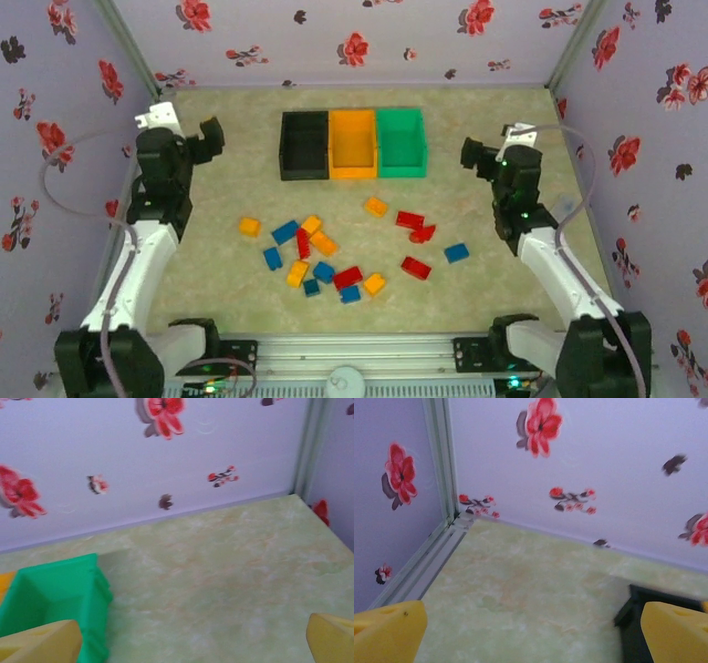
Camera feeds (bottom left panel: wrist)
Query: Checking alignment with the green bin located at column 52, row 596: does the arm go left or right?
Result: In the photo, the green bin located at column 52, row 596 is found to the left of the gripper.
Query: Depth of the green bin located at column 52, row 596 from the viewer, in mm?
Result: From the viewpoint of this photo, the green bin located at column 52, row 596 is 370 mm away.
